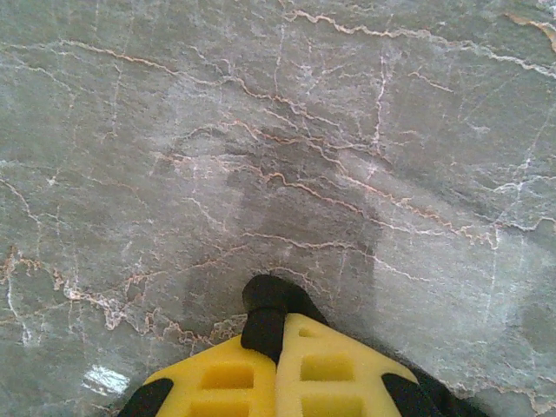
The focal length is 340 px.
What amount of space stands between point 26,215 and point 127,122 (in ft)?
0.13

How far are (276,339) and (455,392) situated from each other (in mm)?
59

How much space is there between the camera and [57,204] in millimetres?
92

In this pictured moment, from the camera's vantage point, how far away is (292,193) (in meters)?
0.09

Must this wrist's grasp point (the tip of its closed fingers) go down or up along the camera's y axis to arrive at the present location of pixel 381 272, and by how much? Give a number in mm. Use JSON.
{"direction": "up", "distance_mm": 18}

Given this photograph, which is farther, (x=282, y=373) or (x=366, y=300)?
(x=366, y=300)

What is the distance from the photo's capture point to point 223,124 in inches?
3.49

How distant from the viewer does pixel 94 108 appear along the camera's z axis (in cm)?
8.9

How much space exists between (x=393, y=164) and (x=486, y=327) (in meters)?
0.05

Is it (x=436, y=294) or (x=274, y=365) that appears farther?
(x=436, y=294)

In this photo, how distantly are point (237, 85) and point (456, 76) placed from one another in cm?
5.6

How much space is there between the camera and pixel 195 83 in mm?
88

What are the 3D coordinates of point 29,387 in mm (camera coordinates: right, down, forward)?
(-71, 52, 99)

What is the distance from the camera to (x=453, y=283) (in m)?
0.09

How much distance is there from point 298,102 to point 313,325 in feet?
0.19

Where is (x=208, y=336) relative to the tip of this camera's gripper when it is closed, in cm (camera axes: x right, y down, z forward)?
(-2.0, 0.1, 0.2)

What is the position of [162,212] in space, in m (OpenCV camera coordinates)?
(-0.030, 0.001, 0.092)

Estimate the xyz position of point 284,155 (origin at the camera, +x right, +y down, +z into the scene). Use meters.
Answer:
(0.003, -0.014, 0.089)

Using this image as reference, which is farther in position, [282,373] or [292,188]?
[292,188]

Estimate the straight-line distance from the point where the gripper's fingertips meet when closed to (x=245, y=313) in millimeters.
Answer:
11

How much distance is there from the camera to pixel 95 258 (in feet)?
0.31

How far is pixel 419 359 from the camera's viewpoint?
95 mm

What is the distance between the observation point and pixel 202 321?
0.313 feet

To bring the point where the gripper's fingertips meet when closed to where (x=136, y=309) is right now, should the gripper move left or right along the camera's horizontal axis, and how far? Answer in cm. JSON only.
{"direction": "left", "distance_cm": 4.0}

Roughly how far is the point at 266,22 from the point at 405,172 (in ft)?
0.17
